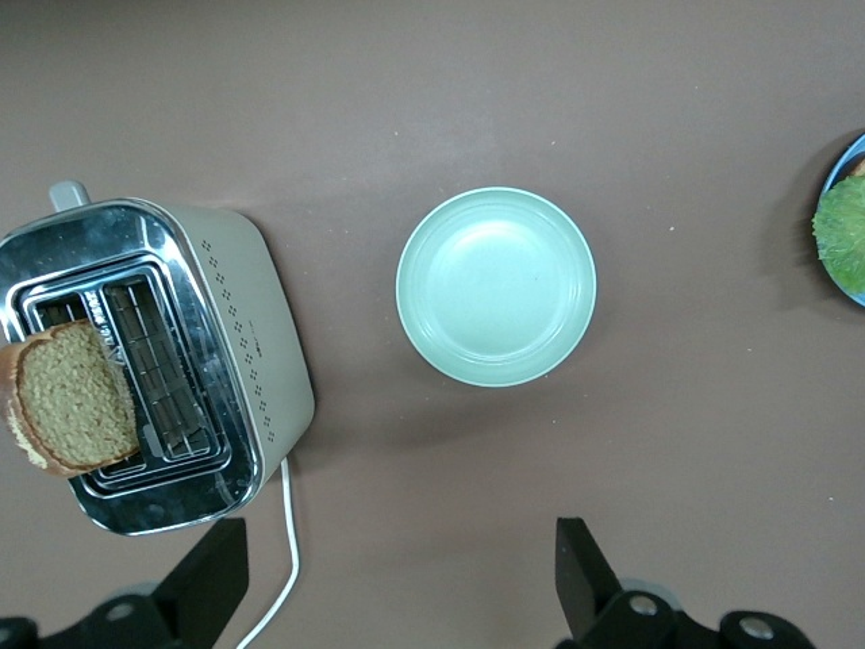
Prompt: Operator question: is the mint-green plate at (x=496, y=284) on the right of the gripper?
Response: Yes

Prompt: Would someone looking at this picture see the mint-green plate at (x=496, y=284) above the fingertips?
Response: Yes

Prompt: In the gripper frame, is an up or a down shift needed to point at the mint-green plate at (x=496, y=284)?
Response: up

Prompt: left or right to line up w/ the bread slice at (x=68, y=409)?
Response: left

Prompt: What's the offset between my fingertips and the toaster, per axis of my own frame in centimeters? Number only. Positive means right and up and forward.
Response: -17.4, 7.7, 21.0

